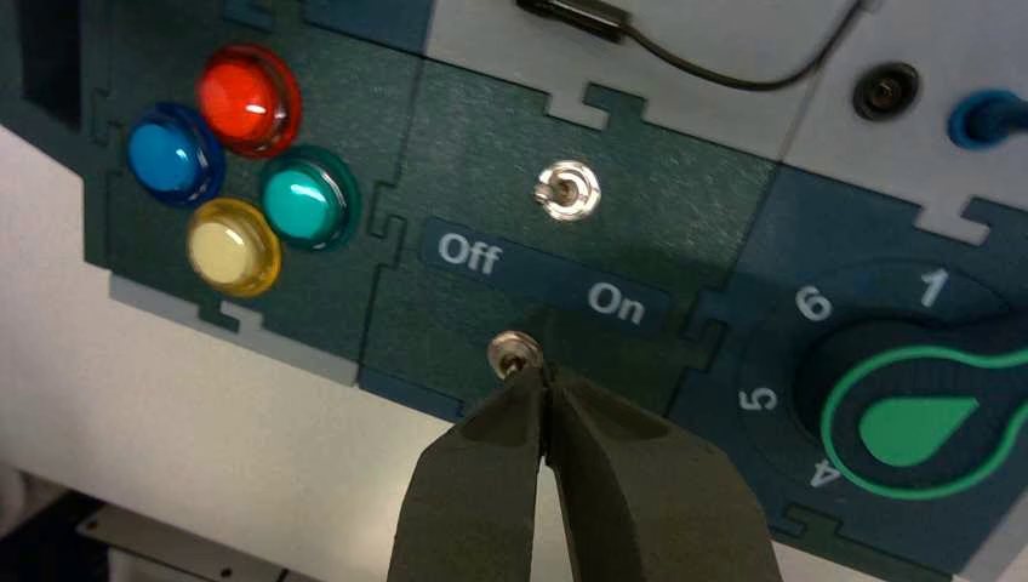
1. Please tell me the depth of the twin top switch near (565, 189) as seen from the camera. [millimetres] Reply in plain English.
Seen from the camera, the twin top switch near (565, 189) lies at a depth of 146 millimetres.
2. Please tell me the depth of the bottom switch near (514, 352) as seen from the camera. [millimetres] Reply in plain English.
Seen from the camera, the bottom switch near (514, 352) lies at a depth of 161 millimetres.
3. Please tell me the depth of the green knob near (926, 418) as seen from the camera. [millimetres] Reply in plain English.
Seen from the camera, the green knob near (926, 418) lies at a depth of 125 millimetres.
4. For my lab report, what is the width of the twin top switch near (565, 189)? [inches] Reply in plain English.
From the image, the width of the twin top switch near (565, 189) is estimated at 0.7 inches.
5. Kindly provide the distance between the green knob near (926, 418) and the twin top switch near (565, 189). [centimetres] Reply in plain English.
The twin top switch near (565, 189) lies at a distance from the green knob near (926, 418) of about 10.7 centimetres.
